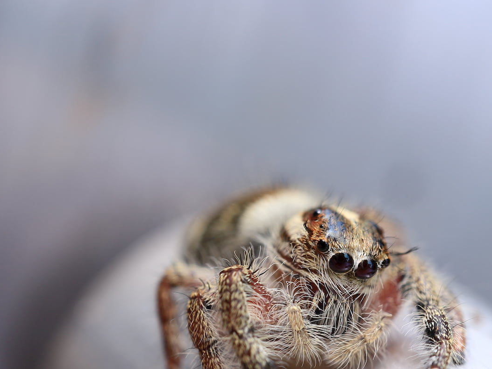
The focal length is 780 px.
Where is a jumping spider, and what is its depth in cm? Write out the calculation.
Location: (297, 302)
Opposite edges: (160, 311), (449, 291)
Apparent span = √((449 − 160)² + (311 − 291)²) = 290 px
Actual span ≈ 1.3 cm
Depth = focal length × actual span / apparent span = 780 × 1.3 / 290 = 3.5 cm
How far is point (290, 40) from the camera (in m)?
0.05
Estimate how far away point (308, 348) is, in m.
0.03
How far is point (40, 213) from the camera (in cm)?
4.7
